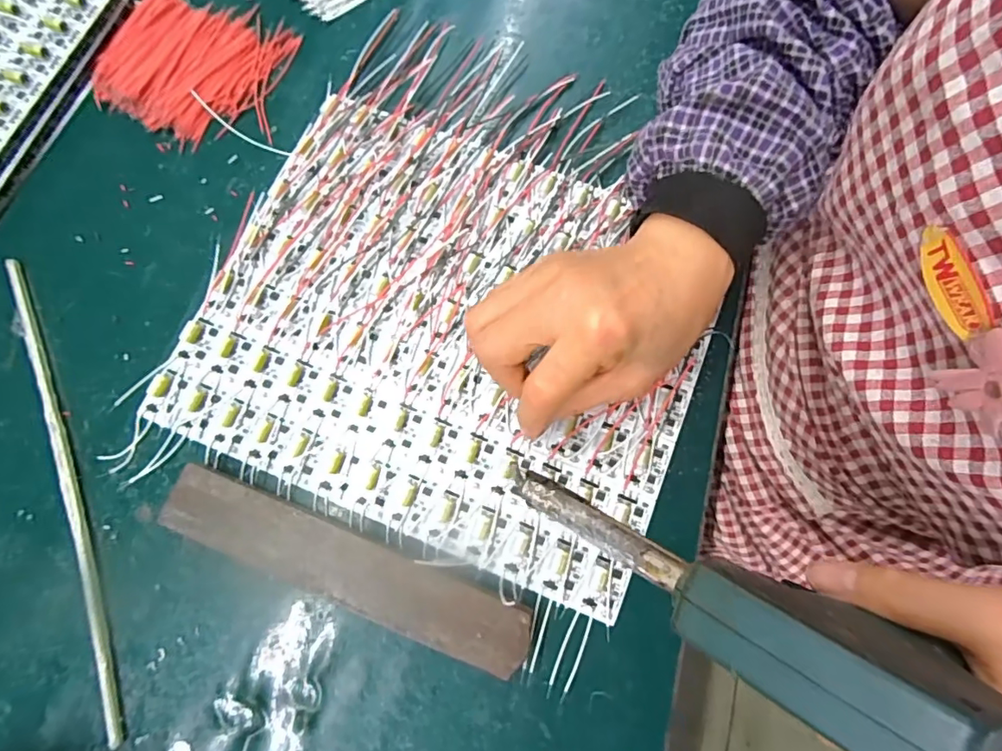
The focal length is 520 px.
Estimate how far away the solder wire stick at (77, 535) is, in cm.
28.9
